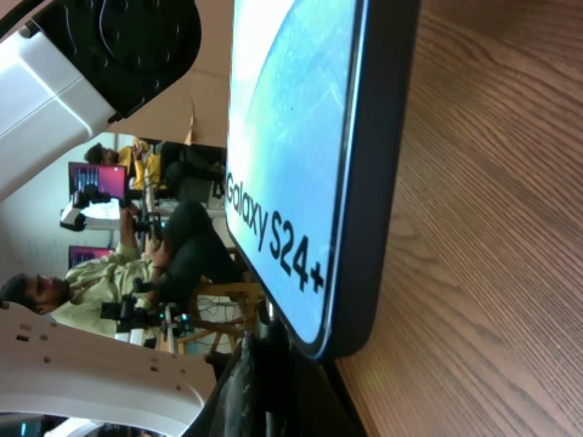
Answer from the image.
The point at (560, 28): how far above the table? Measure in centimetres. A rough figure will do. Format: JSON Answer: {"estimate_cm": 0}
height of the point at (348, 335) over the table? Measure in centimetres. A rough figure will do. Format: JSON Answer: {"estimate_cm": 22}
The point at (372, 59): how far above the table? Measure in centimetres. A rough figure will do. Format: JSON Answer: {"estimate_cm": 22}
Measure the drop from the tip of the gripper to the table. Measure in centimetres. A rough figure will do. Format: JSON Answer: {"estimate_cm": 21}
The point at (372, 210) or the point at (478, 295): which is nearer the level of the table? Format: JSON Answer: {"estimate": "point at (478, 295)"}
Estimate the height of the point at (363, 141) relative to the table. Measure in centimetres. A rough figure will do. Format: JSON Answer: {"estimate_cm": 22}
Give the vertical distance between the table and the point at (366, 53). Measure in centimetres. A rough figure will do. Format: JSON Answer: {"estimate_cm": 22}
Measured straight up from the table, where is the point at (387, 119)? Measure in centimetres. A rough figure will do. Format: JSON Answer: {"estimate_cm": 22}
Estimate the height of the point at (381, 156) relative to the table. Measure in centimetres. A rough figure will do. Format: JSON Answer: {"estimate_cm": 22}
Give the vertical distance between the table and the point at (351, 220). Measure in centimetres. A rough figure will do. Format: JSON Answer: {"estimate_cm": 22}
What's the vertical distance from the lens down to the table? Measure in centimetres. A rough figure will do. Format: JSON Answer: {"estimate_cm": 25}
